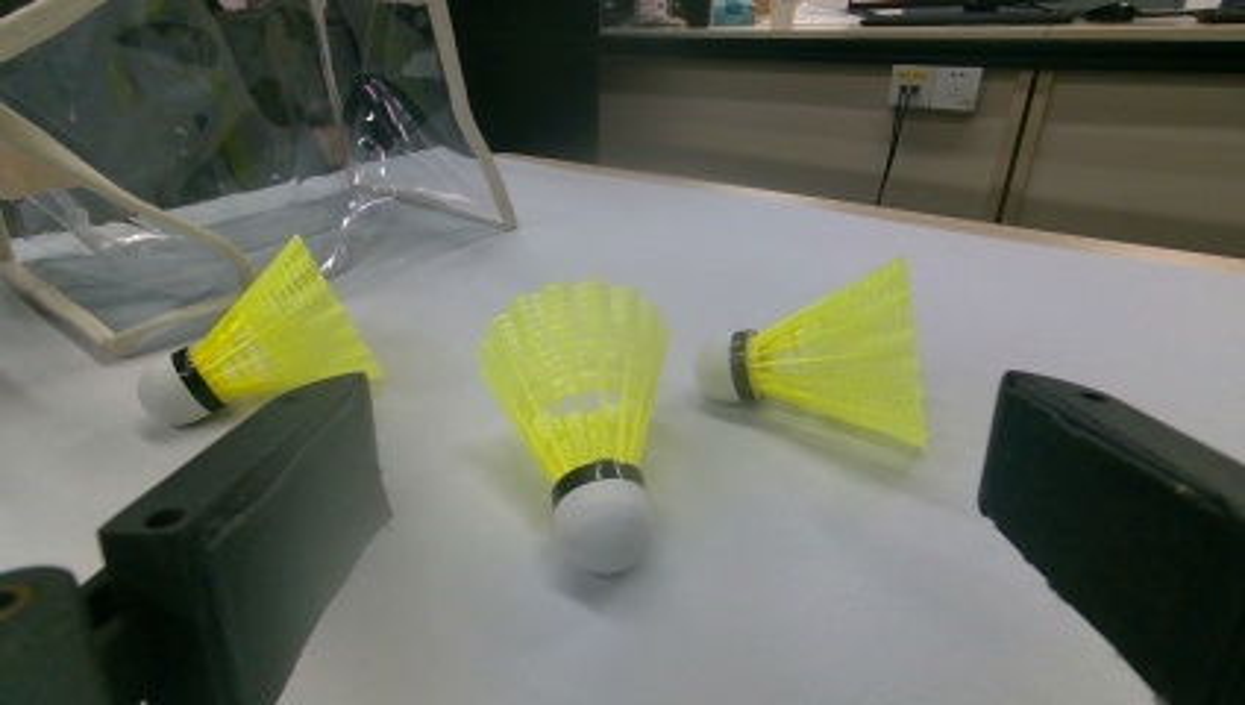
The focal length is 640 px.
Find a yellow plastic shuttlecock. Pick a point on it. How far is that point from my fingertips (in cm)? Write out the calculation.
Where the fingertips would meet: pixel (672, 389), depth ≈ 11.2 cm
Yellow plastic shuttlecock: pixel (574, 351), depth ≈ 19.1 cm
Forward = object depth - fingertip depth = 19.1 - 11.2 = 7.9 cm
Right of the fingertips ≈ -2.3 cm
Down from the fingertips ≈ -0.7 cm
Total distance = √(forward² + right² + down²) = √(7.9² + (-2.3)² + (-0.7)²) = 8.3 cm
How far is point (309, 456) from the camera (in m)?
0.073
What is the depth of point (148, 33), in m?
0.269
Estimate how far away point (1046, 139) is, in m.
1.188
